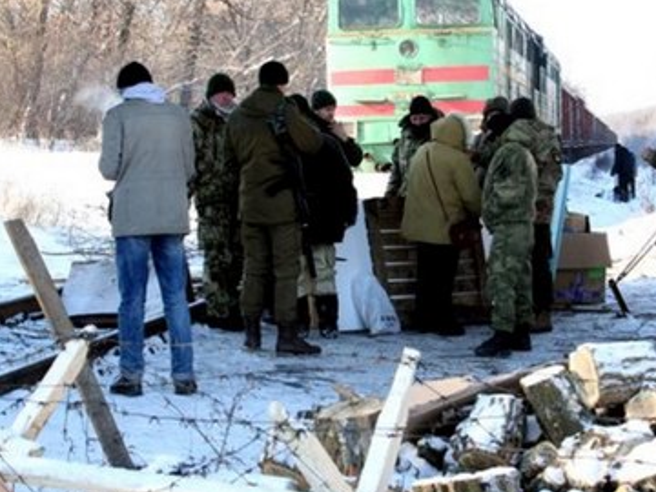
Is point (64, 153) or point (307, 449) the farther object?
point (64, 153)

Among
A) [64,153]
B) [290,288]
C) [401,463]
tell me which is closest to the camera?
[401,463]

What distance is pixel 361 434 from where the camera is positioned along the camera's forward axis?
16.6ft

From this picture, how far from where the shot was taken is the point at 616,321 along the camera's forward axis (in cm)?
1032

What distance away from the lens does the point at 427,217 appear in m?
9.22

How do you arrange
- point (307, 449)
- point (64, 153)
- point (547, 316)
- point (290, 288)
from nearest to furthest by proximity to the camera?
point (307, 449) < point (290, 288) < point (547, 316) < point (64, 153)

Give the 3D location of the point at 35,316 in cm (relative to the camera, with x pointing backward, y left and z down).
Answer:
(-994, 235, 56)

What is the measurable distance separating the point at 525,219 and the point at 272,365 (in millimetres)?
2026

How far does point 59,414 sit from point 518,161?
3686 mm

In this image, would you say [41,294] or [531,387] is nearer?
[41,294]

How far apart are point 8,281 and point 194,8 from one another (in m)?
21.9

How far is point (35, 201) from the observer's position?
648 inches

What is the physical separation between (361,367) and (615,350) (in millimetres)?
2522

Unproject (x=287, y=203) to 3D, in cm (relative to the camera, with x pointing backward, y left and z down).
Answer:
(-817, 27, -28)

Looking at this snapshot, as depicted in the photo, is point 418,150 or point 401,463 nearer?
point 401,463

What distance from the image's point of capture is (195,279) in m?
12.4

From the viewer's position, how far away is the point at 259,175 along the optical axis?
8.16 metres

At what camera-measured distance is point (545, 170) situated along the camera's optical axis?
931 centimetres

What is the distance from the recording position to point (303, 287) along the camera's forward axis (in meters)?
9.25

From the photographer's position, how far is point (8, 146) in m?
22.7

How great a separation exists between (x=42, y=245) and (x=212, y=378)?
7.92 m

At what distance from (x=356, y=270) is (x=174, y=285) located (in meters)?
2.87

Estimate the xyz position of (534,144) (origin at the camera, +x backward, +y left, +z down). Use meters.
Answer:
(-8.89, -1.48, -0.72)
